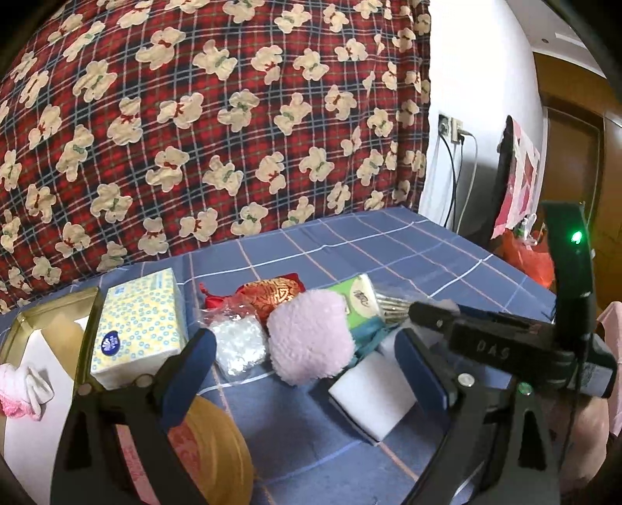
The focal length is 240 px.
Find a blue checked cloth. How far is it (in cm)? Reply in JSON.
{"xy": [310, 458], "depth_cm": 13.0}
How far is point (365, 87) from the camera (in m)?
0.38
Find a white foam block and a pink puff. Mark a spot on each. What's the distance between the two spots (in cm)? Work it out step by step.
White foam block: pixel (374, 393), depth ≈ 15.1 cm
Pink puff: pixel (311, 344), depth ≈ 17.7 cm
Difference in the image plane ≈ 5.6 cm
Depth difference = 17.7 − 15.1 = 2.6 cm
Total distance = √(difference in the image plane² + depth difference²) = √(5.6² + 2.6²) = 6.2 cm
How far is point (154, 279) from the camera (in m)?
0.23
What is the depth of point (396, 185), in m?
0.58
